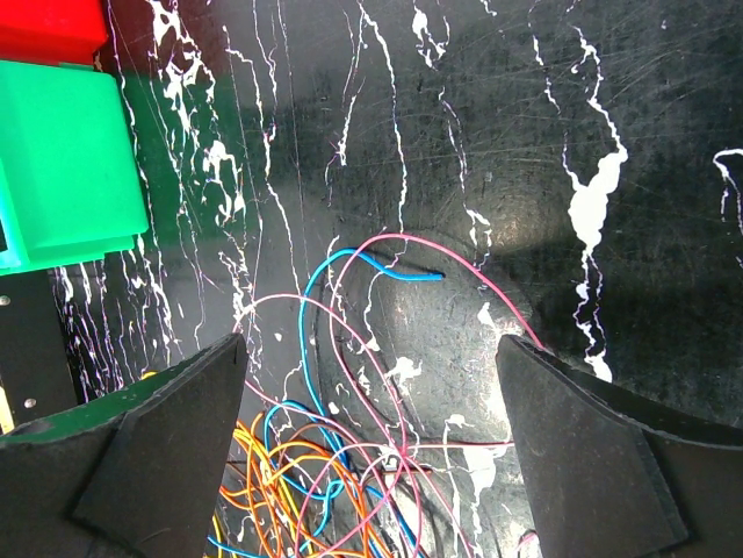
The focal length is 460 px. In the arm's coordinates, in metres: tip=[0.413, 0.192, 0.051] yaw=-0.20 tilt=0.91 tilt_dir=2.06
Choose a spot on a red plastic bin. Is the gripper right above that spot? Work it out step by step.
Red plastic bin: pixel (42, 31)
Where the gripper would land: (434, 316)
Error right in the image: about -0.236 m
Error up in the image: about 0.140 m
Image right, in the arm's axes = (cos(yaw), sin(yaw)) = (cos(-0.20), sin(-0.20)) = (0.980, -0.199)
Image up, in the arm's axes = (-sin(yaw), cos(yaw)) = (0.199, 0.980)
Move = error right * image right + error up * image up = -0.236 * (0.980, -0.199) + 0.140 * (0.199, 0.980) = (-0.203, 0.184) m
New position = tip + move = (0.413, 0.192) + (-0.203, 0.184) = (0.210, 0.376) m
Distance to move = sqrt((-0.203)^2 + 0.184^2) = 0.274 m
Lined up (within 0.02 m)? 0.274 >= 0.02, so no
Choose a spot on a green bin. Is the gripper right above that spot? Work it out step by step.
Green bin: pixel (71, 192)
Where the gripper would land: (434, 316)
Error right in the image: about -0.221 m
Error up in the image: about 0.049 m
Image right, in the arm's axes = (cos(yaw), sin(yaw)) = (cos(-0.20), sin(-0.20)) = (0.980, -0.199)
Image up, in the arm's axes = (-sin(yaw), cos(yaw)) = (0.199, 0.980)
Move = error right * image right + error up * image up = -0.221 * (0.980, -0.199) + 0.049 * (0.199, 0.980) = (-0.207, 0.092) m
New position = tip + move = (0.413, 0.192) + (-0.207, 0.092) = (0.206, 0.284) m
Distance to move = sqrt((-0.207)^2 + 0.092^2) = 0.227 m
Lined up (within 0.02 m)? 0.227 >= 0.02, so no
